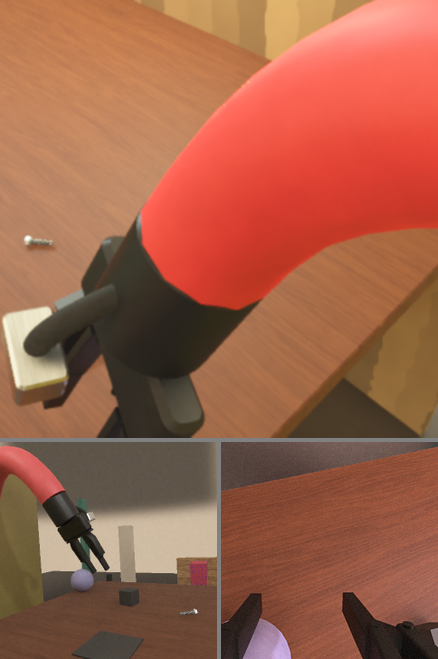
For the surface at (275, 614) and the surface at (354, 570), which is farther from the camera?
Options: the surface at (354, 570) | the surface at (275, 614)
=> the surface at (354, 570)
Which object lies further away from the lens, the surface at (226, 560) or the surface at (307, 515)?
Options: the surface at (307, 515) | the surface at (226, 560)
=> the surface at (307, 515)
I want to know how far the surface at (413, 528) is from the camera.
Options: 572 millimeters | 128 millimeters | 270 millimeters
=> 270 millimeters
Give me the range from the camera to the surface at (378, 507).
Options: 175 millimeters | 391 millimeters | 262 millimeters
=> 262 millimeters
